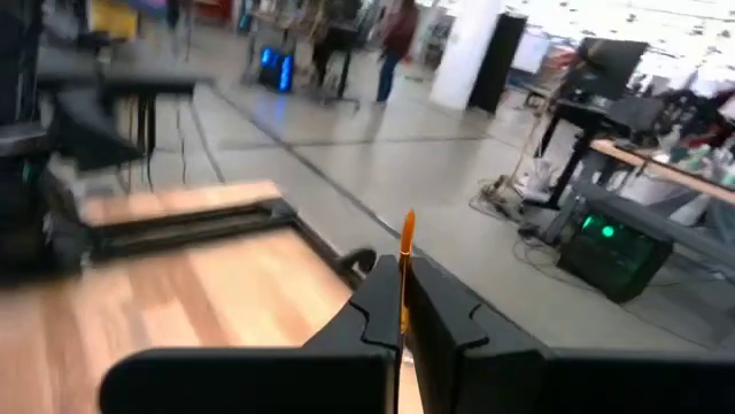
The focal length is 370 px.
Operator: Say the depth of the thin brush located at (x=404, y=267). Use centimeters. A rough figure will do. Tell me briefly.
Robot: The thin brush located at (x=404, y=267) appears at a camera distance of 10cm.
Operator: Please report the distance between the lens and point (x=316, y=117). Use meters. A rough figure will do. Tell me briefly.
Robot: From the lens, point (x=316, y=117) is about 4.21m away.
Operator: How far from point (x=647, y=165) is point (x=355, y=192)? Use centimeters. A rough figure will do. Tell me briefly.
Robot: Taking depth into account, point (x=355, y=192) and point (x=647, y=165) are 196cm apart.
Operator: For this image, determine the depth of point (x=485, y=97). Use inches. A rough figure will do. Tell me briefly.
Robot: Point (x=485, y=97) appears at a camera distance of 236in.
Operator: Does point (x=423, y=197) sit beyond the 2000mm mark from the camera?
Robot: yes
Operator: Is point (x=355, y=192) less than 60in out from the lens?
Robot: no
